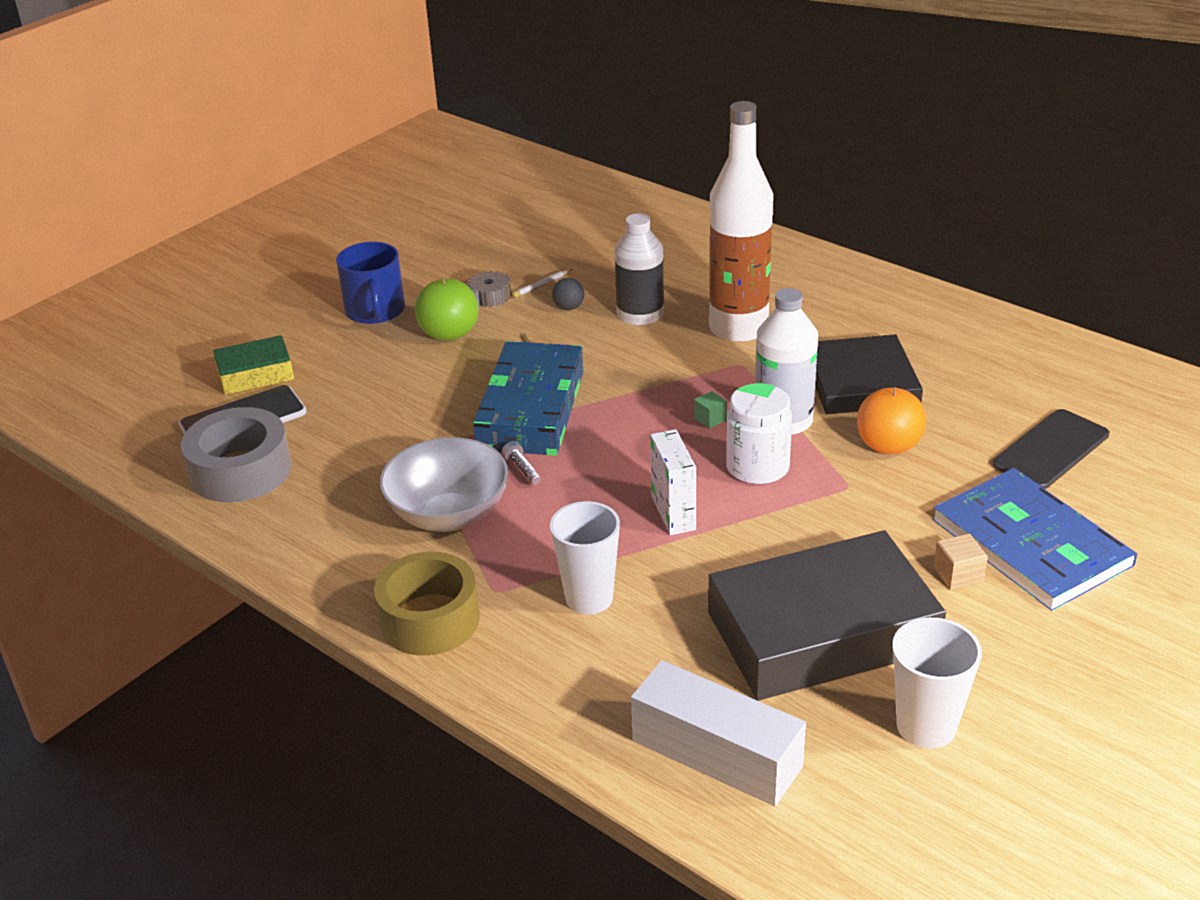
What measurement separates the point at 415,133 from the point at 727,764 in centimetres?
142.1

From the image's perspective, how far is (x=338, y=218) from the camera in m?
2.186

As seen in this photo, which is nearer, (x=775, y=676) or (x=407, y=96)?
(x=775, y=676)

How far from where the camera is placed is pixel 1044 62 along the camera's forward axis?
4256 millimetres

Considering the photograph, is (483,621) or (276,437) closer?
(483,621)

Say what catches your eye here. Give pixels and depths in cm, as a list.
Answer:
- book (1035,538): 153.5 cm
- block (710,409): 172.1 cm

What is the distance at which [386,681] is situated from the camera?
1.445 m

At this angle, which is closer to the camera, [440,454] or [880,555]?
[880,555]

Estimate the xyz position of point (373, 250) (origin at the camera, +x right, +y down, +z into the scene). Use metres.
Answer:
(-0.301, -0.265, 1.973)

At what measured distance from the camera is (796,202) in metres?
3.644

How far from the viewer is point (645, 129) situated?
4005 mm

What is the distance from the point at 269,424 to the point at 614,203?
0.718 metres

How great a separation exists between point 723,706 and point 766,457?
386mm

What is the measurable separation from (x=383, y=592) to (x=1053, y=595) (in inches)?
26.01

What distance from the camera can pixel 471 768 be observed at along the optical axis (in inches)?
88.63

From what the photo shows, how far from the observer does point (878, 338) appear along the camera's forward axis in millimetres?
1830

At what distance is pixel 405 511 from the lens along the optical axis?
61.34 inches

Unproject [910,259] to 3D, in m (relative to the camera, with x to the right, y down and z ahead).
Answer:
(0.712, -0.437, 3.405)
